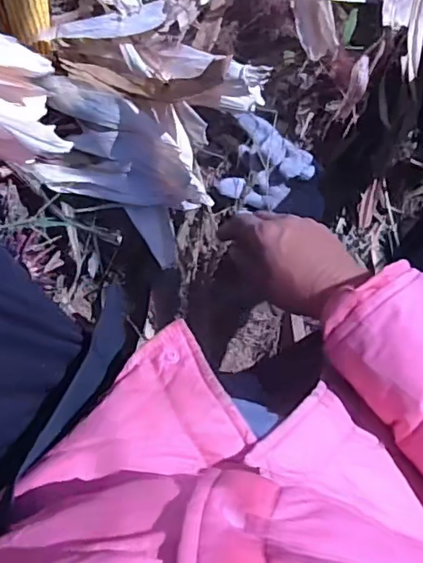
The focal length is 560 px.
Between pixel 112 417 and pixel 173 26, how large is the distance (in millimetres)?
493

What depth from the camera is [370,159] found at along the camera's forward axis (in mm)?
768

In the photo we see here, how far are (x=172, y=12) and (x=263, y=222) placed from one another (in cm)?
36.3

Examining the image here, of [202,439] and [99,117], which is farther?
[99,117]

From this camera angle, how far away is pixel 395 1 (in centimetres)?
62.4

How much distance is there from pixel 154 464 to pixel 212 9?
1.772 ft

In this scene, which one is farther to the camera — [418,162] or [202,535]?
[418,162]

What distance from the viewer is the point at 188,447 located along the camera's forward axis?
35.1cm

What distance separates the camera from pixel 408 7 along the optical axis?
24.81 inches

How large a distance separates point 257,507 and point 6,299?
220mm

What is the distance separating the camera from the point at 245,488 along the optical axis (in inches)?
10.53

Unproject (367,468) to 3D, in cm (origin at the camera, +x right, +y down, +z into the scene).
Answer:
(9.4, 11.0, 37.5)

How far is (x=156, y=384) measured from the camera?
37.7cm

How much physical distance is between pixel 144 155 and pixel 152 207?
71 mm

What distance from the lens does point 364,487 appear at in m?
0.37

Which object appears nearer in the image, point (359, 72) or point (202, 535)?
point (202, 535)

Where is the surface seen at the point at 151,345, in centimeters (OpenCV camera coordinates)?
(-4.2, 4.1, 39.6)

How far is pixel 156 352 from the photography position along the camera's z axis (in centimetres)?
39.2

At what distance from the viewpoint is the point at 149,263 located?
731mm

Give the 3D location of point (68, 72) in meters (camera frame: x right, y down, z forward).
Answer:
(-0.188, -0.276, 0.689)

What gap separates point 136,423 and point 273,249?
0.523 feet

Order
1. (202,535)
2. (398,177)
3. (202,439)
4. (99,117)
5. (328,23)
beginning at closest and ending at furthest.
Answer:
1. (202,535)
2. (202,439)
3. (328,23)
4. (99,117)
5. (398,177)

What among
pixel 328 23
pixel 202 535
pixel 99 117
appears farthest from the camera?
pixel 99 117
